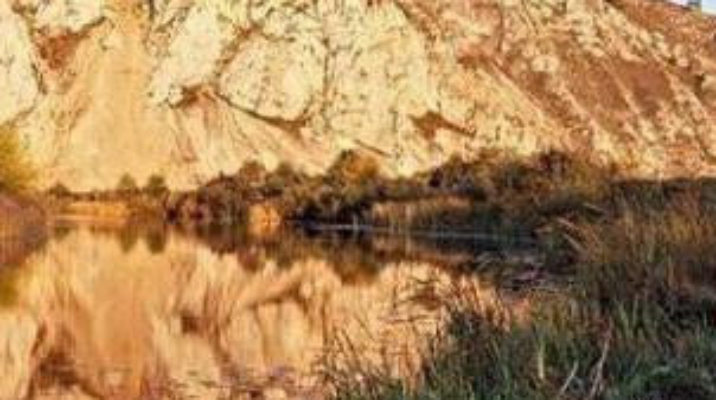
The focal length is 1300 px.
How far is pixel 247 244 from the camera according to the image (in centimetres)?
5945

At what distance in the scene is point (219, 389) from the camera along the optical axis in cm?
1587

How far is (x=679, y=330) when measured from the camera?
14113 mm

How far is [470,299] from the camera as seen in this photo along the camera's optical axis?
1500cm

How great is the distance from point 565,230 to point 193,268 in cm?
2149

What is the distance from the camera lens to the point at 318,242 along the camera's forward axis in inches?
2461

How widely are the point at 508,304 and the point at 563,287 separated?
1071 mm

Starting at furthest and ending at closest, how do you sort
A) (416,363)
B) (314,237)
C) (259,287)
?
(314,237), (259,287), (416,363)

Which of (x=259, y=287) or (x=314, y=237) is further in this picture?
(x=314, y=237)

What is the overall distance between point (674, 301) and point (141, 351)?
27.7 feet

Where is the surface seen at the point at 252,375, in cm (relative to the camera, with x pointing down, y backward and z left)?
(231, -1699, 139)

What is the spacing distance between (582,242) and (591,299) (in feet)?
9.56

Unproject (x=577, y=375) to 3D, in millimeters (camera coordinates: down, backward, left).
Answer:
(1708, -12843, -2108)

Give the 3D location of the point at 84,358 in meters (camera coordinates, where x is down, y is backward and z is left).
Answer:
(2.35, -18.90, 4.06)

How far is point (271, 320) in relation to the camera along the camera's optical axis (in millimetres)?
24343

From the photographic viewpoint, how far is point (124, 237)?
62.2m

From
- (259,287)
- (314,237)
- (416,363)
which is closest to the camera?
(416,363)

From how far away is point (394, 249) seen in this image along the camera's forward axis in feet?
175

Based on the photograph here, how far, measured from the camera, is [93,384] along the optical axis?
16.4 m

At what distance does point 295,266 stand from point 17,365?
24302 mm

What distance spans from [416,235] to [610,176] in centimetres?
1044
